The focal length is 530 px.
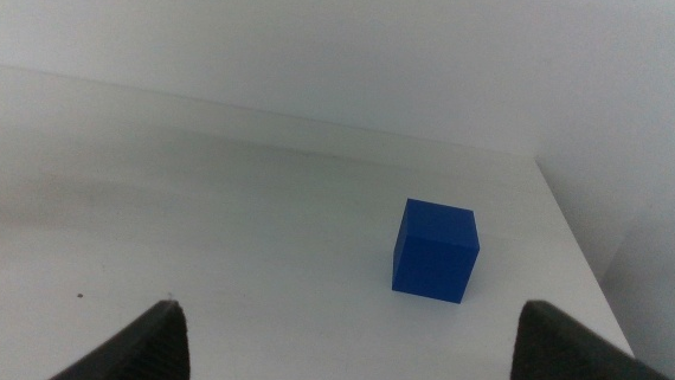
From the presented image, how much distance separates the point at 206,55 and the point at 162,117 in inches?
3.53

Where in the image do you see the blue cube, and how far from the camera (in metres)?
(435,251), 0.362 metres

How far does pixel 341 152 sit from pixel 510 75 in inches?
7.92

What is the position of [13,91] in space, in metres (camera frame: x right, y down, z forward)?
(-0.351, -0.107, 0.571)

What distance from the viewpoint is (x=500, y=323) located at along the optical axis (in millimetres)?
375

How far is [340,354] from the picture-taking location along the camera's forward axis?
32.6 centimetres

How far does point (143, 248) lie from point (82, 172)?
0.124 m

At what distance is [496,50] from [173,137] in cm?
35.0

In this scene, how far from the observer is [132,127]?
1.783 ft

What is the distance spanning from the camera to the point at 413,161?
584 millimetres

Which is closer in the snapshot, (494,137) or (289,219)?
(289,219)

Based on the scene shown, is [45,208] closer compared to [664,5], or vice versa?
[45,208]

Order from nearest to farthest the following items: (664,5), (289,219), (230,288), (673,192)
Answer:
(230,288)
(289,219)
(664,5)
(673,192)

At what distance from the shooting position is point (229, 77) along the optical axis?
2.016 feet

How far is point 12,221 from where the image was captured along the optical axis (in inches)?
15.01

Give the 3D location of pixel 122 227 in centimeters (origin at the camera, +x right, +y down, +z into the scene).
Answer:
(-16.1, 2.8, 39.6)

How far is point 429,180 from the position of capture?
55.0 cm

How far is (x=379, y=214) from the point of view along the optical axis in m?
0.476
